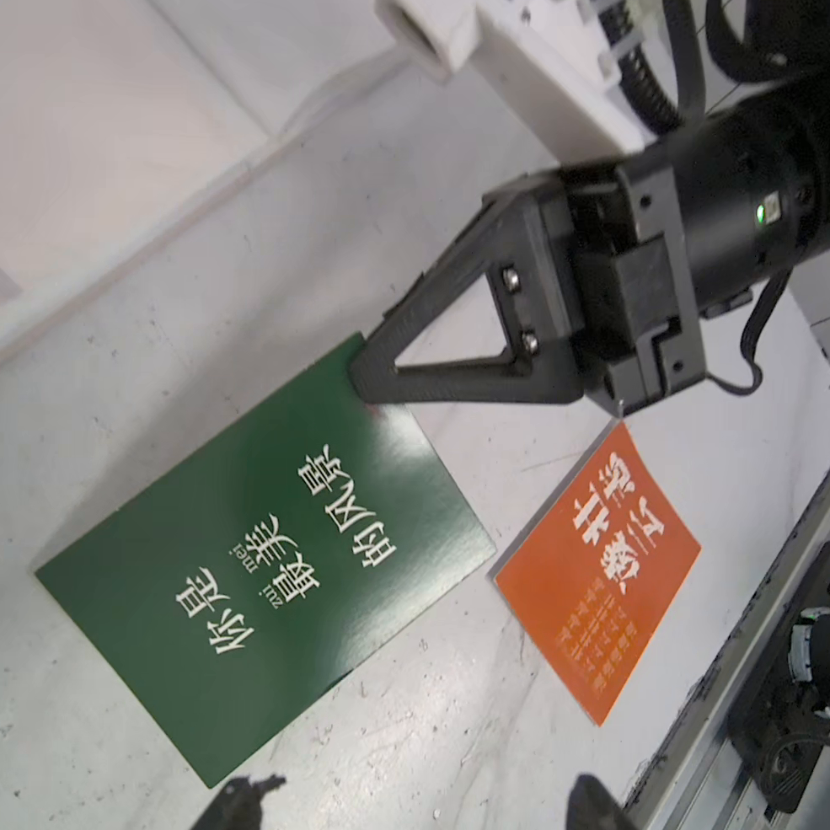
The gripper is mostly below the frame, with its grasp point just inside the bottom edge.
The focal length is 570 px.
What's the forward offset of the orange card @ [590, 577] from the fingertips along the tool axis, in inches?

About 8.0 inches, forward only.

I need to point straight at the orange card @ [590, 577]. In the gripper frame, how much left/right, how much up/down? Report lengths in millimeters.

You'd move 111 millimeters right and 104 millimeters down.

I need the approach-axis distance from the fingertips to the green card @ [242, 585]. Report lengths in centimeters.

The green card @ [242, 585] is 10.6 centimeters ahead.

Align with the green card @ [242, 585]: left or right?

Looks like left.

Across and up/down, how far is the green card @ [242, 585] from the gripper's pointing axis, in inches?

Shift 2.2 inches left and 1.5 inches down.

